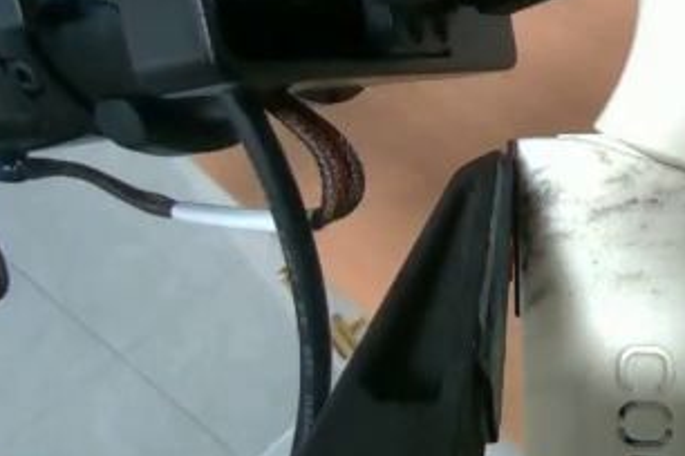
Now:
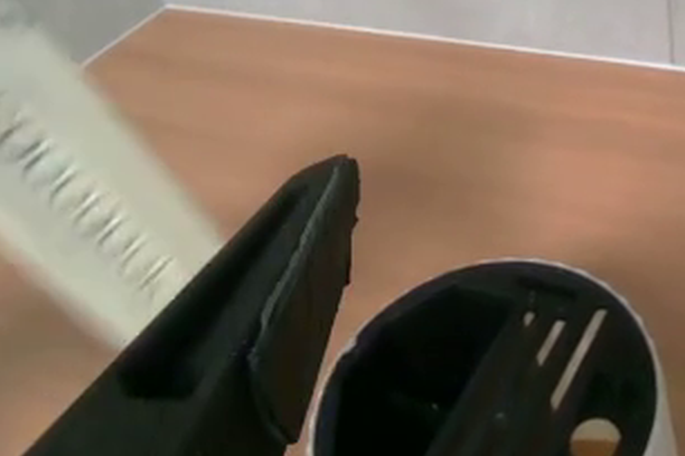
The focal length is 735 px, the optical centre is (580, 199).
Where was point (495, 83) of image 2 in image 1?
out of view
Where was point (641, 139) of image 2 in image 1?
out of view
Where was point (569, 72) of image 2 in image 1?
out of view
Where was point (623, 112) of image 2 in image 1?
out of view
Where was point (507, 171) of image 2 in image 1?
out of view
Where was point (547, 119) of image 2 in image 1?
out of view
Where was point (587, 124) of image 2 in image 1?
out of view
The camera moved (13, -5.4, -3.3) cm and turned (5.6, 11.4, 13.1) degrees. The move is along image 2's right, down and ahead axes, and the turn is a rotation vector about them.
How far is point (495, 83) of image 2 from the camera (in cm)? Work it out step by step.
Same point in image 1: out of view, so can't triangulate
Estimated depth ≈ 86.2 cm
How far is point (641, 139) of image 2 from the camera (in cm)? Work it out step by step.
Same point in image 1: out of view, so can't triangulate
Estimated depth ≈ 74.9 cm
